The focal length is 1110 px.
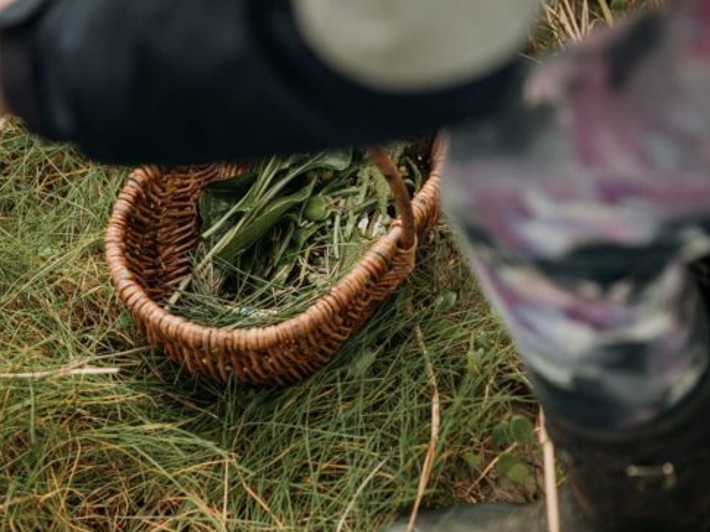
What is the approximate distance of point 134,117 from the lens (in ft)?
2.08

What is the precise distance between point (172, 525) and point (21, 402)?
0.24 m

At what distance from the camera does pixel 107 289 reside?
1.46m

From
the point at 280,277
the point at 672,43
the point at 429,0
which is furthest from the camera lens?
the point at 280,277

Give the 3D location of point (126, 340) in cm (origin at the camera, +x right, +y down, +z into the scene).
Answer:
(-30, 10, 142)

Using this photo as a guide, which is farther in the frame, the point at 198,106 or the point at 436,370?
the point at 436,370

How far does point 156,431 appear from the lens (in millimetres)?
1336

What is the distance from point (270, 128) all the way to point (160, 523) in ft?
2.51

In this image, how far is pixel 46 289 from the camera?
1.46m

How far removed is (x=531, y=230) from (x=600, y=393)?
0.56 feet

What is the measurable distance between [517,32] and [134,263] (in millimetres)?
913

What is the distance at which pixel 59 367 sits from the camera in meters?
1.38

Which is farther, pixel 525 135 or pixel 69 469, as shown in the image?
pixel 69 469

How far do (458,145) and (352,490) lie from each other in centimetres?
62

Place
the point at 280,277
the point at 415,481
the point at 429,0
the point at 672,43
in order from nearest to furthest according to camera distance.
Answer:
the point at 429,0 → the point at 672,43 → the point at 415,481 → the point at 280,277

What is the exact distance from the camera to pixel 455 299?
4.58 feet

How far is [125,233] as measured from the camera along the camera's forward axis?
4.59ft

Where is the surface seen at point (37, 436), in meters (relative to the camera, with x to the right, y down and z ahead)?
(-0.38, 0.20, 1.31)

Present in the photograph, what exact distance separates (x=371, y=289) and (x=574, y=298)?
1.90ft

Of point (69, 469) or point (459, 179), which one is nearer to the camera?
point (459, 179)

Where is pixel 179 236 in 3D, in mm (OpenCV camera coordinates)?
(-239, -40, 1500)

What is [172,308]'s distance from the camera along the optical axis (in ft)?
4.67

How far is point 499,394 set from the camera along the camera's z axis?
128 centimetres
